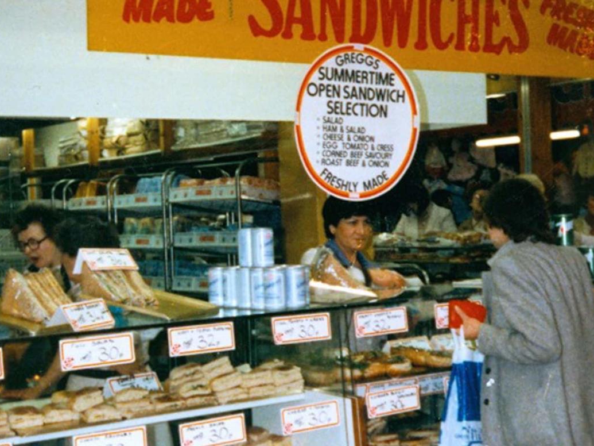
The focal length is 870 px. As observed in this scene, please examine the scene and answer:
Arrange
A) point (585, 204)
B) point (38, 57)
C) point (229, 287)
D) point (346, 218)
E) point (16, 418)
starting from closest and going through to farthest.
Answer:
point (16, 418)
point (229, 287)
point (38, 57)
point (346, 218)
point (585, 204)

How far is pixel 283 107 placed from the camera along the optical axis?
4160mm

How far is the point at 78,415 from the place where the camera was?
105 inches

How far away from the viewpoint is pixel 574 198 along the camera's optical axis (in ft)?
23.8

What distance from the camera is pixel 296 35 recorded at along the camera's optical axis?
377 centimetres

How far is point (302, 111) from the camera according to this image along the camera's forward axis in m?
3.80

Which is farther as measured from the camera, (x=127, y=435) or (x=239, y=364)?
(x=239, y=364)

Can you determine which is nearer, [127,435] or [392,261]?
[127,435]

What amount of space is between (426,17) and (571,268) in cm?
159

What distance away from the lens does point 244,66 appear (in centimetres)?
407

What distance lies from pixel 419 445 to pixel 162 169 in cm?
332

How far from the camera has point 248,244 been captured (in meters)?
3.05

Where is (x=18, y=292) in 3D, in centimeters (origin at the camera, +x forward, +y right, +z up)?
(279, -89, -22)

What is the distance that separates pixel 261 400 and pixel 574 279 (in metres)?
1.18

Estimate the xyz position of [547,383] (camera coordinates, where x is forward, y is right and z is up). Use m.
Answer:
(3.03, 0.86, -0.55)

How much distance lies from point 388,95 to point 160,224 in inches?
99.6

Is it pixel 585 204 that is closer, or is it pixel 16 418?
pixel 16 418

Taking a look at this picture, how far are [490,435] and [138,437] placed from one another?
125cm

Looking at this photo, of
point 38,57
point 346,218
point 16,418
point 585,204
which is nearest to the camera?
point 16,418

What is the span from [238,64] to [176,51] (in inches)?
25.2

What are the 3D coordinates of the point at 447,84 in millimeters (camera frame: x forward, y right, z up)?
(4625, 796, 731)

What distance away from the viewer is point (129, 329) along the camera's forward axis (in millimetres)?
2581

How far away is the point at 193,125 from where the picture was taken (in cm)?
575
